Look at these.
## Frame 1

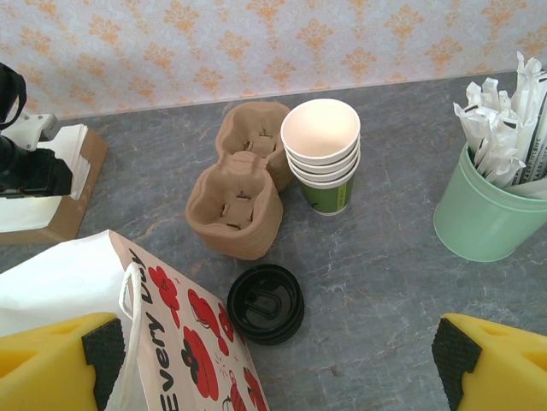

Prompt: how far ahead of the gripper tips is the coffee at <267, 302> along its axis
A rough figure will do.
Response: 25 cm

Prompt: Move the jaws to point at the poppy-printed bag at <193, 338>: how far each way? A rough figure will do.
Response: 7 cm left, 14 cm down

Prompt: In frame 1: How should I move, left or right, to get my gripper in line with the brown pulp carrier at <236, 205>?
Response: left

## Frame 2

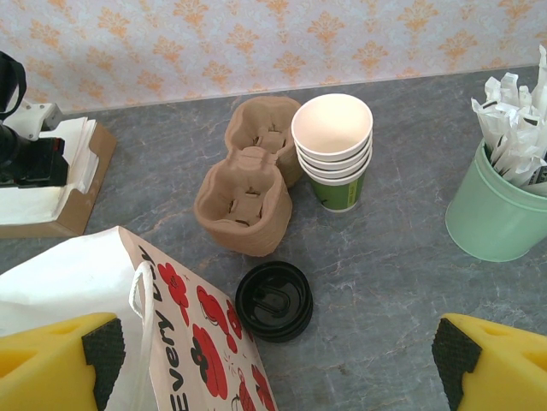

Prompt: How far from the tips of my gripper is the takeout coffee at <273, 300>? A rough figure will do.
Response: 33 cm

